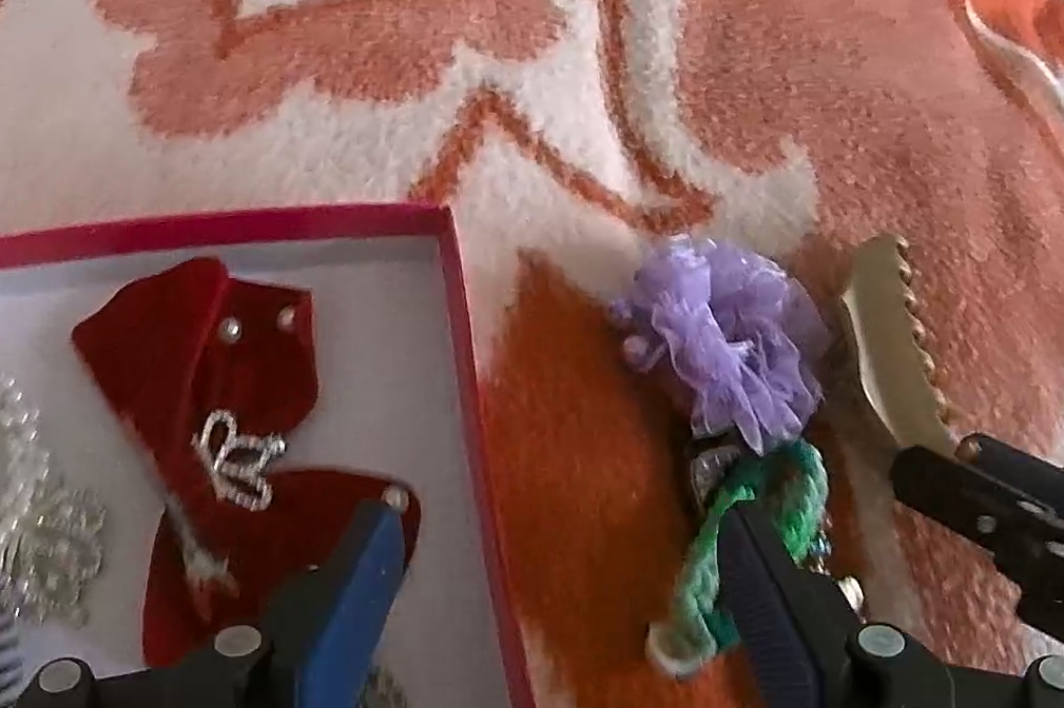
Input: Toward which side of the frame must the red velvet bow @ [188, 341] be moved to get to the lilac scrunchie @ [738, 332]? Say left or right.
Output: right
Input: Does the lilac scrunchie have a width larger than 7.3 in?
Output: no
